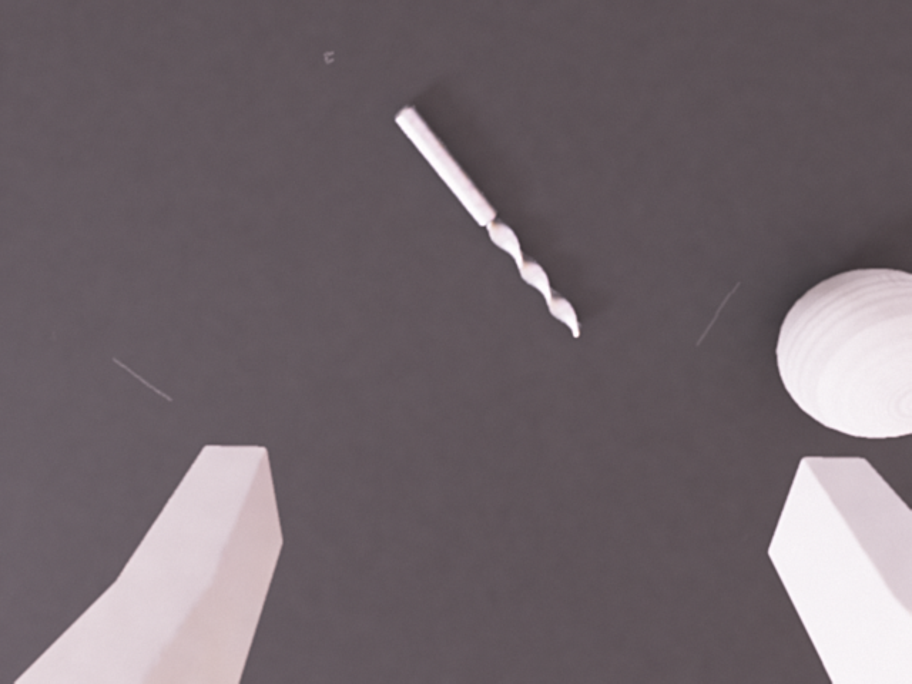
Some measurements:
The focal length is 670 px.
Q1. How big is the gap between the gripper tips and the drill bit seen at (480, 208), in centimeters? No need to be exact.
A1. I'd put it at 8 cm.

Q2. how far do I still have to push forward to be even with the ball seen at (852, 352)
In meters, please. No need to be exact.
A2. 0.05 m ahead.

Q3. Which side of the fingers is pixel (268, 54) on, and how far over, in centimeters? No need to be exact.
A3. Maybe 5 cm to the left.

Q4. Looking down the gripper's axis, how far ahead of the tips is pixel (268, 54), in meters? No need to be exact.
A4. I'd say 0.09 m.

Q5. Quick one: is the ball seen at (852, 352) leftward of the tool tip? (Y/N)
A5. N

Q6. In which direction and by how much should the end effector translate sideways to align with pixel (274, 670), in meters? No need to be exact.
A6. It's 0.08 m to the left.

